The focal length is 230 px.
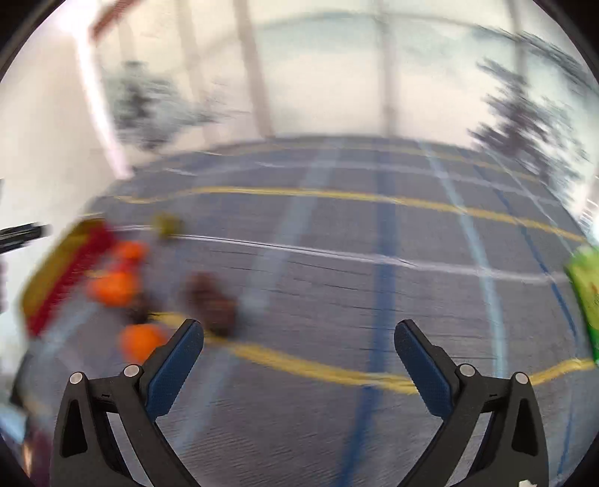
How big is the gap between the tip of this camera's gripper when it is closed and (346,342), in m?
0.047

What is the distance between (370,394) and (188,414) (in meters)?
0.126

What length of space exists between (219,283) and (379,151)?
0.390 meters

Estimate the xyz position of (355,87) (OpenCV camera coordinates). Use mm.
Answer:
(203, -597, 647)

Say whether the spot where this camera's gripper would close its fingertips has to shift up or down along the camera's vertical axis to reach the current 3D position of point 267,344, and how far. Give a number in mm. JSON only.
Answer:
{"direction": "down", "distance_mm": 29}

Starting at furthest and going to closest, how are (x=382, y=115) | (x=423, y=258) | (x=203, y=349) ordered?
(x=382, y=115) > (x=423, y=258) > (x=203, y=349)

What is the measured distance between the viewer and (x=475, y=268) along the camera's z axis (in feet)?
0.574

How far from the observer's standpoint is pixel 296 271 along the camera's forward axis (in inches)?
8.23

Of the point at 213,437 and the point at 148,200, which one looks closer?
the point at 213,437

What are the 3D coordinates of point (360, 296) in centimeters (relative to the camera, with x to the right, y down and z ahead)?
(5.0, 3.4, 17.8)

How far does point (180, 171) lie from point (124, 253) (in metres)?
0.325

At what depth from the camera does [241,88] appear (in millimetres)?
788

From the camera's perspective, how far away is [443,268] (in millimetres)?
183

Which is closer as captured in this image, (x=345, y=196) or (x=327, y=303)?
(x=327, y=303)

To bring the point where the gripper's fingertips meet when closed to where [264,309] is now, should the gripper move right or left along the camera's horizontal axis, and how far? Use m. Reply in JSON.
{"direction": "left", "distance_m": 0.029}

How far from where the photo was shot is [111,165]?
1.350 metres

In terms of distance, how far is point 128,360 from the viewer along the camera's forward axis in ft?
0.501

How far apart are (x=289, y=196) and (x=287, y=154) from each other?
0.615 feet

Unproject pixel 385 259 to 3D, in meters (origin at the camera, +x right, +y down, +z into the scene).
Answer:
(0.080, 0.005, 0.203)

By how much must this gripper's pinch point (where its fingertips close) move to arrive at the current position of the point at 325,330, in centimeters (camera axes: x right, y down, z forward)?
(1.9, 1.9, 3.2)

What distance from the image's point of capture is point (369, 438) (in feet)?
0.327

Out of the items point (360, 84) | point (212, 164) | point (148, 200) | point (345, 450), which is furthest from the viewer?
point (360, 84)

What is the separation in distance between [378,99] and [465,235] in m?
0.699

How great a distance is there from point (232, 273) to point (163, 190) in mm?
349

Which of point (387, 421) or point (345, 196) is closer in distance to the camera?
point (387, 421)

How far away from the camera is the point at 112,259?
25.4cm

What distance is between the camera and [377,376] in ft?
0.423
